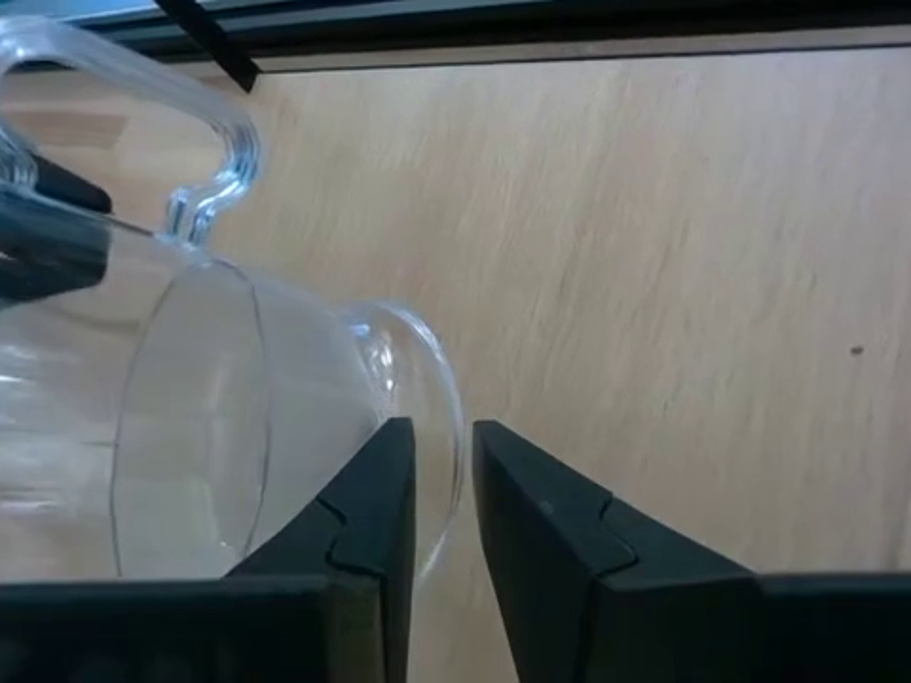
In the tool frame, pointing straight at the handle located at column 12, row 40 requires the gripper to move up.
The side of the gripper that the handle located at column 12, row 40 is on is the left.
